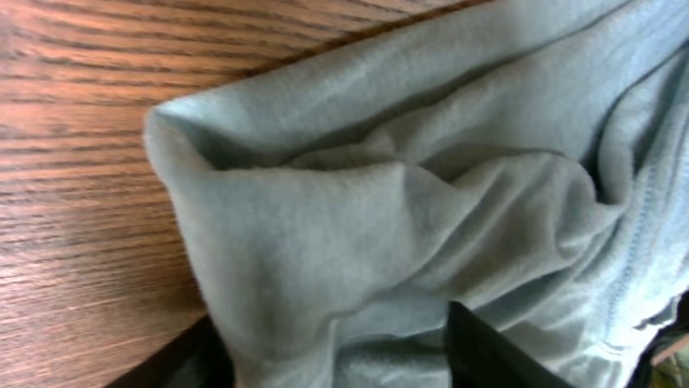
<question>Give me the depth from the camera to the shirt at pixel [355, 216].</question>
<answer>7.6 centimeters</answer>
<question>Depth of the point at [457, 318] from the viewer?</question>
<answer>8.4 centimeters</answer>
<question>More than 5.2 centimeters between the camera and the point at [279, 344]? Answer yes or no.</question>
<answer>yes</answer>
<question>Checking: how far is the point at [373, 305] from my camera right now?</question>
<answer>9.3 centimeters</answer>
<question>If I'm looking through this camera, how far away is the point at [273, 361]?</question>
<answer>7.9 centimeters</answer>
